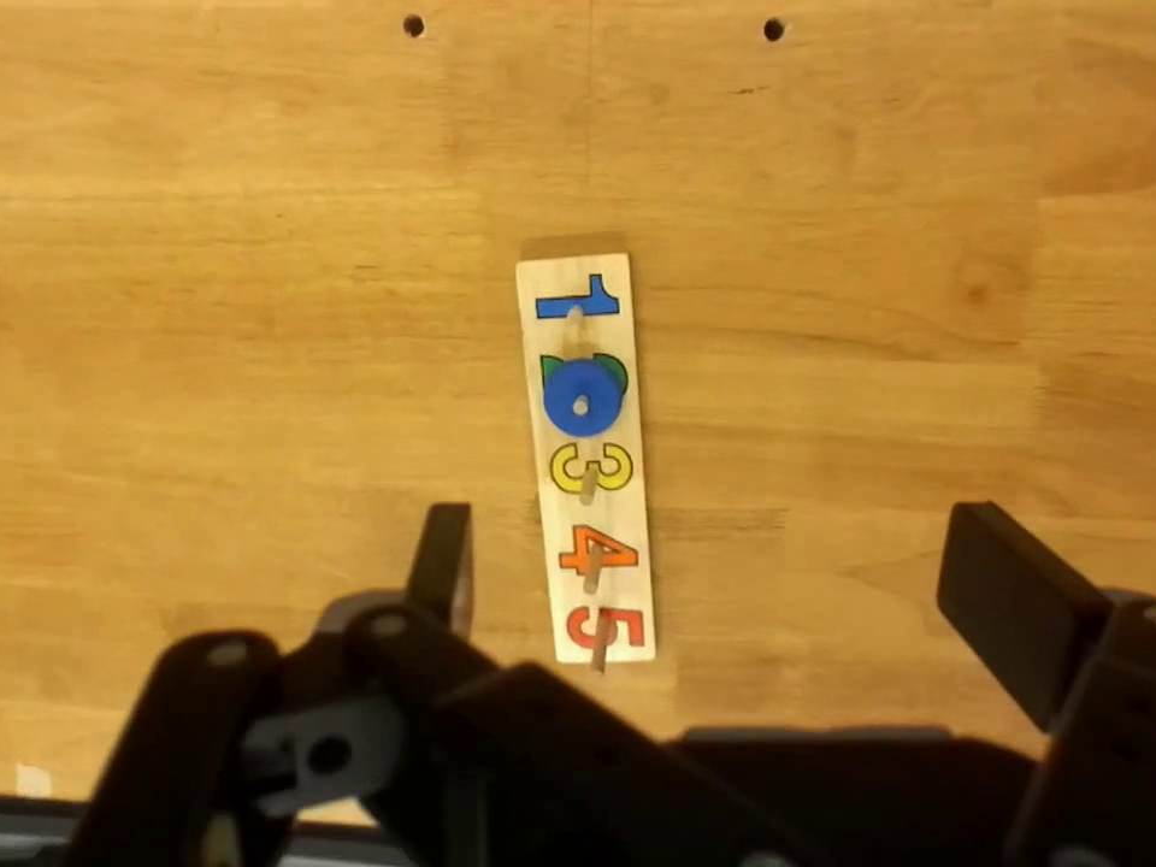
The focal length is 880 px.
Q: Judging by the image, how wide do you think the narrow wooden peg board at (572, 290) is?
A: about 2.2 inches
